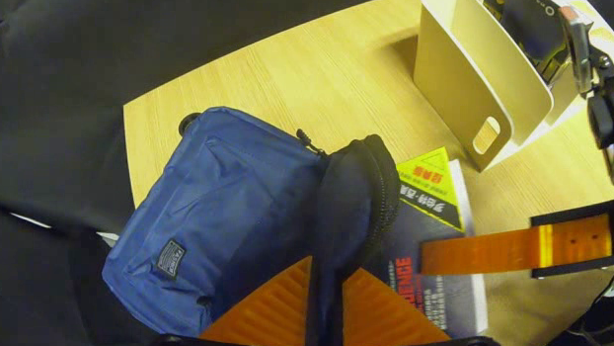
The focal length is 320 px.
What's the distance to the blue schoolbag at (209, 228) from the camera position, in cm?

37.1

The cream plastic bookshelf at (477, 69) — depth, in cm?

32.1

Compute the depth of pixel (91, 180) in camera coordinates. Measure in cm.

59.8

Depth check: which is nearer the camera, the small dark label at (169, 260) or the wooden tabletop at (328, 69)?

small dark label

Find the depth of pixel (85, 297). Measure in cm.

46.4

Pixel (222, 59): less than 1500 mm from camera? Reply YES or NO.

YES.

